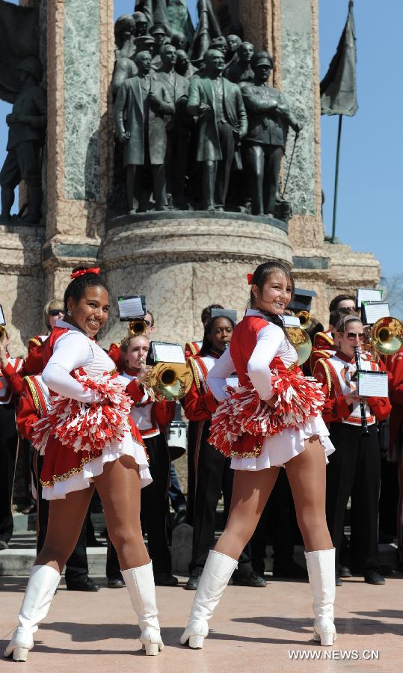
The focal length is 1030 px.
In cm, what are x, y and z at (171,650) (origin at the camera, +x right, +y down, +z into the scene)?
(-14, 143, 468)

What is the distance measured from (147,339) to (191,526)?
4.61 feet

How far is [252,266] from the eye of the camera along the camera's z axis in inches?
448

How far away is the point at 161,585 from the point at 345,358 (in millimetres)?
1943

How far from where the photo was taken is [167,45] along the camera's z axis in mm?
11742

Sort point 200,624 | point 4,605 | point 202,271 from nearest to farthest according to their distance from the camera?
point 200,624 → point 4,605 → point 202,271

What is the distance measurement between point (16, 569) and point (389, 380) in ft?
9.71

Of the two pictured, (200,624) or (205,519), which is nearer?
(200,624)

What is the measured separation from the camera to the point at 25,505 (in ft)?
30.8

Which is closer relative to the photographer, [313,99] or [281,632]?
[281,632]

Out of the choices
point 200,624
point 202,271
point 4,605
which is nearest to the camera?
point 200,624

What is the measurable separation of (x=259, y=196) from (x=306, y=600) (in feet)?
21.9

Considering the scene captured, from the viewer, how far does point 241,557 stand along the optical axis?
268 inches

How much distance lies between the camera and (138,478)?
188 inches

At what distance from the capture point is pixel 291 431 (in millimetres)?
4816

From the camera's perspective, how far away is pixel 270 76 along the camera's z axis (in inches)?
511

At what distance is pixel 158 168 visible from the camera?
11633 mm

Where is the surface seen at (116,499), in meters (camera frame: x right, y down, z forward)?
(-0.39, 0.74, 4.67)

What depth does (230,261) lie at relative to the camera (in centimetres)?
1129

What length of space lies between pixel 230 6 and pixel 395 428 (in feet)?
27.4

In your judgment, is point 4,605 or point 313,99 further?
point 313,99

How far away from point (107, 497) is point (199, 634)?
0.75m

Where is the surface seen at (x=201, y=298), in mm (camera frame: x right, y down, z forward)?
(0, -411, 11219)
